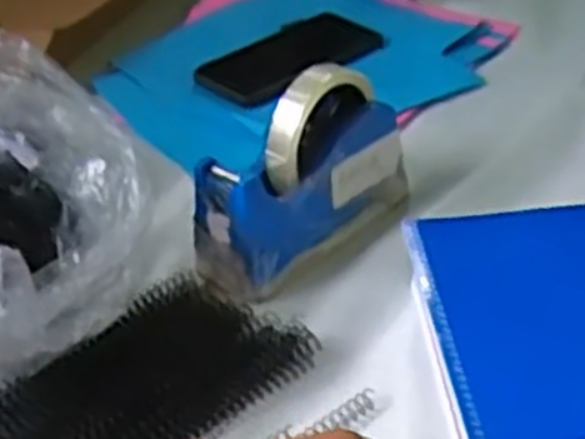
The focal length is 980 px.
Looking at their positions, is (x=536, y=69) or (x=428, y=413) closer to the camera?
(x=428, y=413)

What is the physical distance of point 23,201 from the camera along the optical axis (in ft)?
2.15

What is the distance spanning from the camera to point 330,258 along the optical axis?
2.172 feet

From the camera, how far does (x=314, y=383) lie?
558mm

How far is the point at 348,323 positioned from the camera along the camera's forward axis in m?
0.60

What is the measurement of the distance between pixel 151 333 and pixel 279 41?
395 millimetres

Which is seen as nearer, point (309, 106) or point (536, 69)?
point (309, 106)

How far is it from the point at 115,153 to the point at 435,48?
41.7cm

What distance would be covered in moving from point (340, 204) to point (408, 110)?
19.0 centimetres

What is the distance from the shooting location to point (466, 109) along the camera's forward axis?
818mm

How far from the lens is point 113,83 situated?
859mm

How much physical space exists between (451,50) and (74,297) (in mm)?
494

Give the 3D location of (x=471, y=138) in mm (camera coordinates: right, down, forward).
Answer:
(143, -64, 782)

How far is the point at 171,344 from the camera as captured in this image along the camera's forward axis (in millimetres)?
631

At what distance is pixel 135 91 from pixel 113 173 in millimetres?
281

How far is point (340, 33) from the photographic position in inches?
36.91

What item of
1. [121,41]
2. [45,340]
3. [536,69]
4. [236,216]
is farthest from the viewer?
[121,41]

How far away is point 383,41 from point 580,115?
0.705ft

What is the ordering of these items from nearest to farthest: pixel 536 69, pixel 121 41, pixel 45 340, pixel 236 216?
pixel 45 340 → pixel 236 216 → pixel 536 69 → pixel 121 41

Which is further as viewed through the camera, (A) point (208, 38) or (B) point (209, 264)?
(A) point (208, 38)

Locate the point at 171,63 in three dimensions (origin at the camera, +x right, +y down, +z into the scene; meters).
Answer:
(-0.108, -0.140, 0.896)

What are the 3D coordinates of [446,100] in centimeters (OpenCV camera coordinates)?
(13.0, -9.9, 83.1)

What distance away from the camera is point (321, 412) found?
54.0 cm
